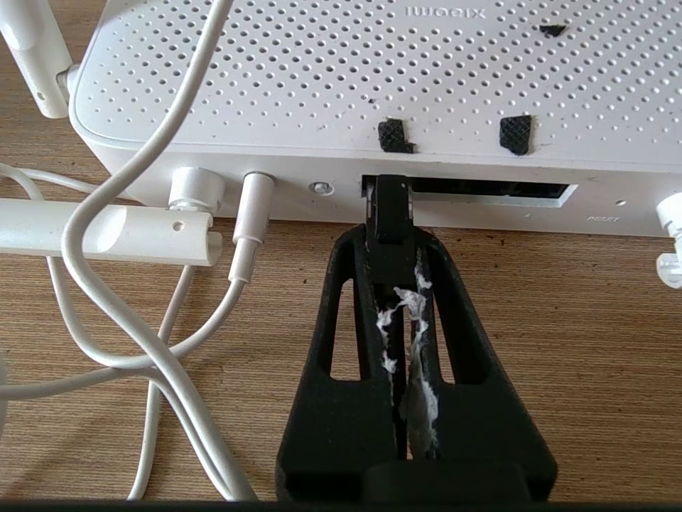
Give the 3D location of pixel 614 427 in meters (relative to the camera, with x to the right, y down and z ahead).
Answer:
(0.070, 0.044, 0.116)

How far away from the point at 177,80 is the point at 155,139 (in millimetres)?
21

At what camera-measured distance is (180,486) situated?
11.4 cm

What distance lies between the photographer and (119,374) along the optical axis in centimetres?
12.4

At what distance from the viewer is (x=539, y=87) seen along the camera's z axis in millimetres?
116

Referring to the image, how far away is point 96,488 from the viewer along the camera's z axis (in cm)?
11.4

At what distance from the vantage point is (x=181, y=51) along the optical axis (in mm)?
125

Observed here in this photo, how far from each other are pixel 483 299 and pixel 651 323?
0.05 metres

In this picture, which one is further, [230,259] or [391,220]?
[230,259]

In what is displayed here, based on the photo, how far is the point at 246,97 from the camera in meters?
0.12

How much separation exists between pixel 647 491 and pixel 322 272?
9.9 centimetres

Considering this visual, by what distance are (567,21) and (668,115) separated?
37 mm

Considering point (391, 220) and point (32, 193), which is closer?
point (391, 220)

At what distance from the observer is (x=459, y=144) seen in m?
0.11

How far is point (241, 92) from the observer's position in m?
0.12

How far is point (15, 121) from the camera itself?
0.533 ft

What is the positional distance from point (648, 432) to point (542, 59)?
0.10 meters

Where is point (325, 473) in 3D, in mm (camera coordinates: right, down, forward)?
(-2, 31, 66)

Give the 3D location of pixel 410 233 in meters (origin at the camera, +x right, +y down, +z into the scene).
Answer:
(0.016, -0.005, 0.106)

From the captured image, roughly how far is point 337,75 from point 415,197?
38 millimetres
